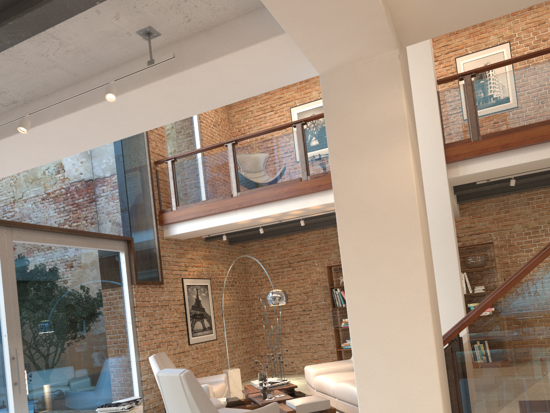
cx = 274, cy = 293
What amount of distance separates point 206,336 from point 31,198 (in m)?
3.73

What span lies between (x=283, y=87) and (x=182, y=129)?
2572 millimetres

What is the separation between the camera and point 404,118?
2.49 m

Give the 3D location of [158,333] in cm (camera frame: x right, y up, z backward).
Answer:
(-186, -63, -746)

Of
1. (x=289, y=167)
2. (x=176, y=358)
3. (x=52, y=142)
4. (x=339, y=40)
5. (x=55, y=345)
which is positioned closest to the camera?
(x=339, y=40)

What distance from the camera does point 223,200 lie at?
7.30 meters

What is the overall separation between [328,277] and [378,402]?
270 inches

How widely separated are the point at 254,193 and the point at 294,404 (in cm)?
342

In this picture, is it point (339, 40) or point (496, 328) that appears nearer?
point (339, 40)

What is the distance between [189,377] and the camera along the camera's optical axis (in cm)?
419

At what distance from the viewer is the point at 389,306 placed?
2.54 meters

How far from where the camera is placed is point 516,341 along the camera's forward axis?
8.95 feet

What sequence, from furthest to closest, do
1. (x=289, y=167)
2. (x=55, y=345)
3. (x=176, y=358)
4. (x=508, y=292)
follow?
(x=508, y=292) → (x=176, y=358) → (x=289, y=167) → (x=55, y=345)

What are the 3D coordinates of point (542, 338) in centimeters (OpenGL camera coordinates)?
(153, -25, -267)

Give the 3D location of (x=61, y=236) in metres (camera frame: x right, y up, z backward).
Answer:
(-2.73, 0.74, -6.00)

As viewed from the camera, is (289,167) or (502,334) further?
(289,167)

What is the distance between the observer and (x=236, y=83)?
2.91 meters

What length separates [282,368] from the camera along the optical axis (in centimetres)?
1018

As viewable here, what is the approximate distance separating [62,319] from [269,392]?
9.18ft

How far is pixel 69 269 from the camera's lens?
613 cm

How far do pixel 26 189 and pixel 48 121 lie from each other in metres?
3.60

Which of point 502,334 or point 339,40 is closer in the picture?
point 339,40

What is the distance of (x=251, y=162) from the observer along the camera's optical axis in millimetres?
7173
